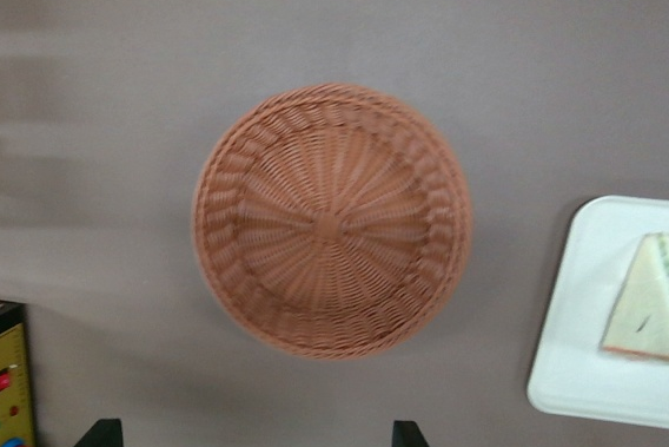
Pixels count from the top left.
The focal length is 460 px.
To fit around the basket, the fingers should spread 29.0cm.
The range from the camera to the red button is 58.0cm.
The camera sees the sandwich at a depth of 51.5cm.
